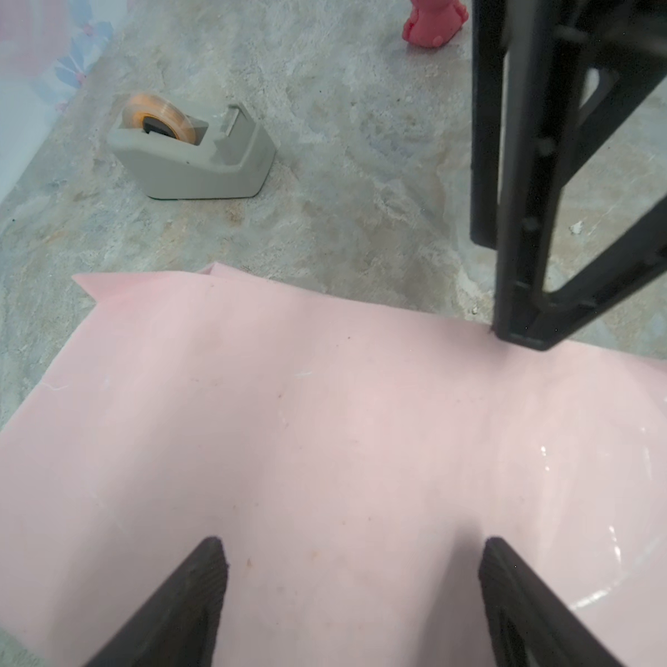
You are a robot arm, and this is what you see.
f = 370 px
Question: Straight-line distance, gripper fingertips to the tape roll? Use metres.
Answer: Around 0.305 metres to the tape roll.

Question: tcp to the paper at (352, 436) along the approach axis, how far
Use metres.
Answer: The paper: 0.034 metres.

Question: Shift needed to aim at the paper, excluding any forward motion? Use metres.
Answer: Move 0.002 metres left and 0.006 metres up to align with the paper.

